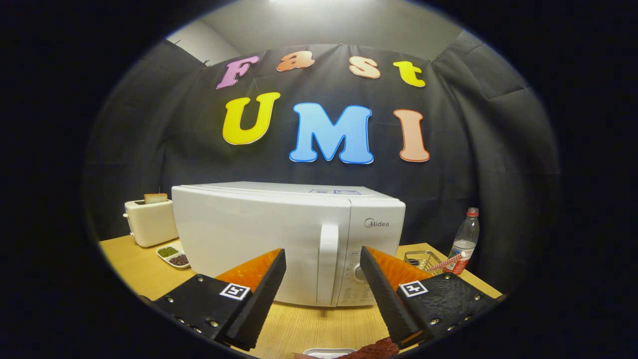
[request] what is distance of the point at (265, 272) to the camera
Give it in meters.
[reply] roughly 0.096 m
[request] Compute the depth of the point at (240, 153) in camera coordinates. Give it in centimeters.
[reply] roughly 60.6 cm
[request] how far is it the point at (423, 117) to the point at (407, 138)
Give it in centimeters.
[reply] roughly 17.3 cm
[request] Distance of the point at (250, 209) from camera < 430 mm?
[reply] yes
